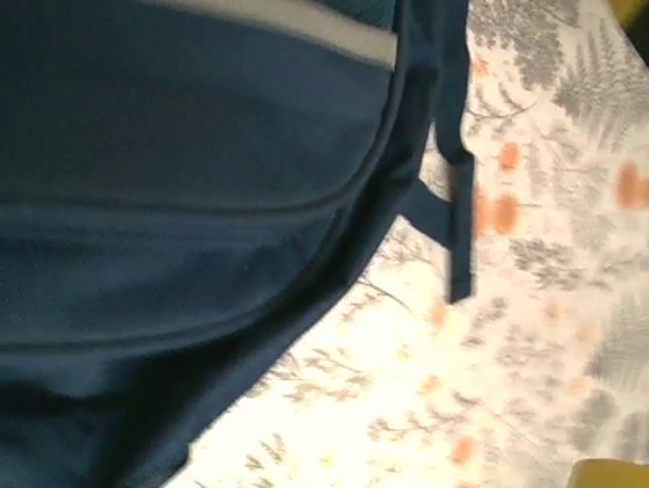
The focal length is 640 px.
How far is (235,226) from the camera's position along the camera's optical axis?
178mm

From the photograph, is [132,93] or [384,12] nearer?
[132,93]

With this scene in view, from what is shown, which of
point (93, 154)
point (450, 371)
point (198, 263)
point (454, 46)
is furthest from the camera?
point (450, 371)

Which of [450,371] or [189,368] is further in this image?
[450,371]

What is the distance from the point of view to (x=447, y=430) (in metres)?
0.429

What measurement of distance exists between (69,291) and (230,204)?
5.0 centimetres

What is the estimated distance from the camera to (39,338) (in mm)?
146

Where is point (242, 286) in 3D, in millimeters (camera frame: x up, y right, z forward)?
(-13, -25, 189)

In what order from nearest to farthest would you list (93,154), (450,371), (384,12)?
(93,154) → (384,12) → (450,371)

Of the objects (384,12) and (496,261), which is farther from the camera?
(496,261)

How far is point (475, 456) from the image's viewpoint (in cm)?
45.4

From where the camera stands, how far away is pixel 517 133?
446mm

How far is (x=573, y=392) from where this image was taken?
53.7cm

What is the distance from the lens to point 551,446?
525mm

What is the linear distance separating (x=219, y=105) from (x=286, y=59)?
26 mm

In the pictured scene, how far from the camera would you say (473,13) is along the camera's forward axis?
1.322ft

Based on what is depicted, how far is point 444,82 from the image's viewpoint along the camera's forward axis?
37.7 centimetres

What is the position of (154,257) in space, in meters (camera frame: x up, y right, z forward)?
(-0.003, -0.045, 0.164)

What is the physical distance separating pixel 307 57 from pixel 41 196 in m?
0.087

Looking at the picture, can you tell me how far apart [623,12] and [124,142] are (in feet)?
0.603

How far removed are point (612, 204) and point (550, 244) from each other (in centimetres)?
9.4

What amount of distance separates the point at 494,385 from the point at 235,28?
360 mm

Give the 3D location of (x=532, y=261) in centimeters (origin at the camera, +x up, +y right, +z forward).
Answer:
(-1.3, 14.9, 47.6)
